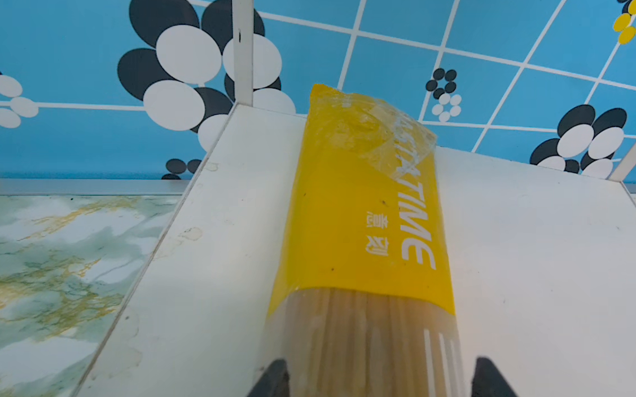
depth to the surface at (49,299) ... 34.5 centimetres
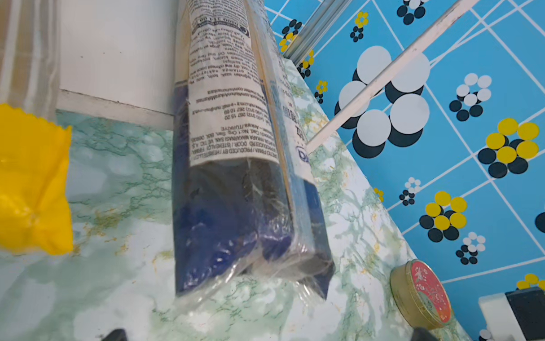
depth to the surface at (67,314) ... 21.5 centimetres
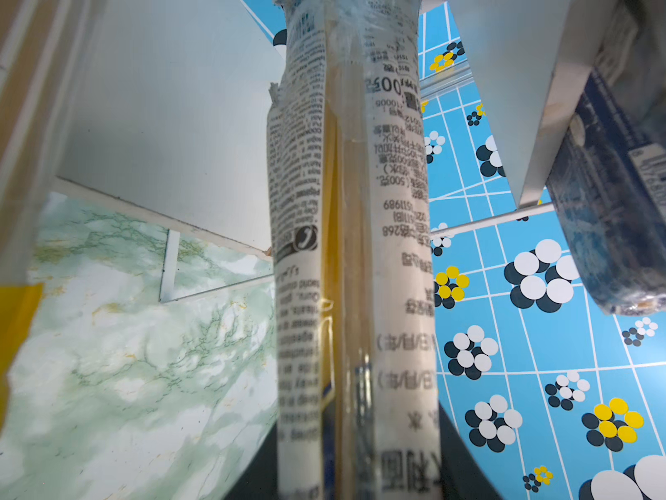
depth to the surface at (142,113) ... 13.7 centimetres
